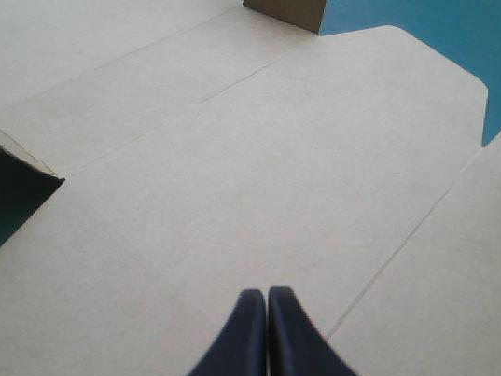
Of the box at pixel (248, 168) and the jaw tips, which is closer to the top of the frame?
the box at pixel (248, 168)
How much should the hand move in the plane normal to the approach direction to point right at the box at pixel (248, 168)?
10 mm left, then 26 mm down
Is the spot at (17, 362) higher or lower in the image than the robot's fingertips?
lower
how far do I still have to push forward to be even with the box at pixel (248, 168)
around 225 mm
